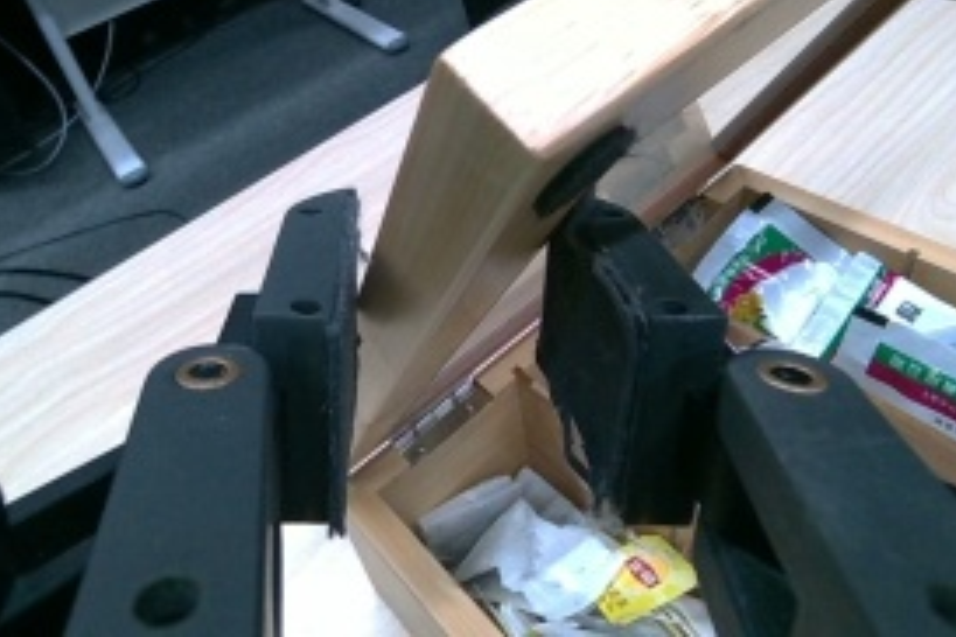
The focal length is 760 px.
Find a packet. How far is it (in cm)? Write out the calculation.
Position in the image: (768, 271)
Edge pixels: (725, 235), (813, 303)
Span in pixels = sqrt((813 - 725)^2 + (303 - 235)^2) = 111 px
True span ≈ 4.3 cm
Distance from the camera = focal length * true span / span in pixels = 760 * 4.3 / 111 = 29.4 cm
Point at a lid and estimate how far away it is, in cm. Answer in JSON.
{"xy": [628, 47], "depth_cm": 7.1}
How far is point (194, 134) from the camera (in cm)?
188.2
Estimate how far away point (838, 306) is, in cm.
28.5
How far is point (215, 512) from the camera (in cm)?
5.4
